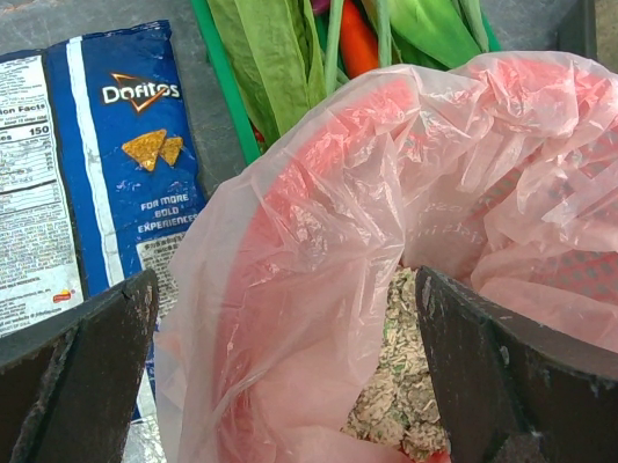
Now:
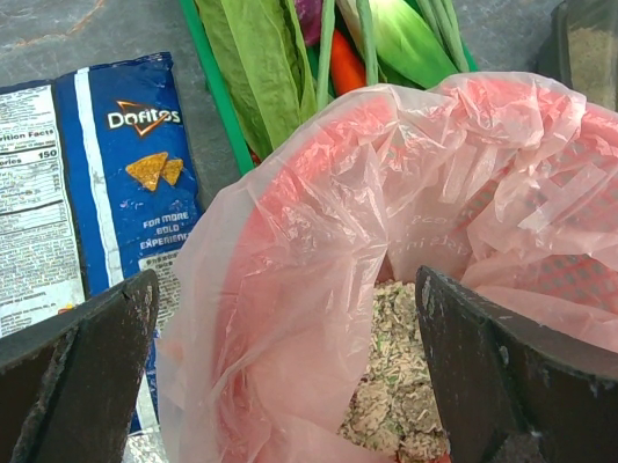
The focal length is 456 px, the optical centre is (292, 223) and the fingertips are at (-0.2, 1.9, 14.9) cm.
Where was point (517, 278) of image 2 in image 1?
[535, 270]
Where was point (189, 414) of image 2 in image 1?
[187, 436]
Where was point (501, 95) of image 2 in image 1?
[534, 78]
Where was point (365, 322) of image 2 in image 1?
[377, 325]
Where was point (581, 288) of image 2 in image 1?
[603, 284]
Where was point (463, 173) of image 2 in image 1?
[485, 162]
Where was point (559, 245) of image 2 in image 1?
[585, 241]
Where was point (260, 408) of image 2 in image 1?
[264, 429]
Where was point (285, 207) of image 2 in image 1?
[294, 206]
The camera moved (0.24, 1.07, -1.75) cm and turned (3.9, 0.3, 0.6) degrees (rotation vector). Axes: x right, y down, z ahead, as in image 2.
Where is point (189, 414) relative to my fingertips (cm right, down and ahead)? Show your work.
Match in image 1: (187, 436)
Lens distortion: small
Without the rotation = (187, 436) rotated by (-3.9, -0.3, -0.6) degrees = (183, 477)
Parallax in y = 477 − 414 = 63 px
Pixels from centre = 477 − 223 = 254 px
Depth = (focal length × move down − pixels from centre × move ahead) ÷ parallax = (456 × 1.07 − 254 × (-1.75)) ÷ 63 = (487.92 − (-444.5)) ÷ 63 = 932.42 ÷ 63 = 14.8 cm
Right of the camera = (x − centre x) × depth ÷ focal length = (189 − 292) × 14.8 ÷ 456 = -3.3 cm
Down from the camera = (y − centre y) × depth ÷ focal length = (414 − 223) × 14.8 ÷ 456 = 6.2 cm
Offset = (right, down, depth) − fingertips = (-3.3, 6.2, 14.8) − (-0.2, 1.9, 14.9) = (-3.1, 4.3, -0.1) cm
Between the fingers? no
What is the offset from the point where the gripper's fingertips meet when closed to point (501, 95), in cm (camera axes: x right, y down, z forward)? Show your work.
Match in image 1: (534, 78)
Lens distortion: small
Without the rotation = (534, 78) rotated by (-3.9, -0.3, -0.6) degrees = (525, 109)
Parallax in x = 525 − 501 = 24 px
Pixels from centre = 525 − 292 = 233 px
Depth = (focal length × move right − pixels from centre × move ahead) ÷ parallax = (456 × 0.24 − 233 × (-1.75)) ÷ 24 = (109.44 − (-407.75)) ÷ 24 = 517.19 ÷ 24 = 21.5 cm
Right of the camera = (x − centre x) × depth ÷ focal length = (501 − 292) × 21.5 ÷ 456 = 9.9 cm
Down from the camera = (y − centre y) × depth ÷ focal length = (95 − 223) × 21.5 ÷ 456 = -6.0 cm
Offset = (right, down, depth) − fingertips = (9.9, -6.0, 21.5) − (-0.2, 1.9, 14.9) = (10.1, -7.9, 6.6) cm
Between the fingers? no
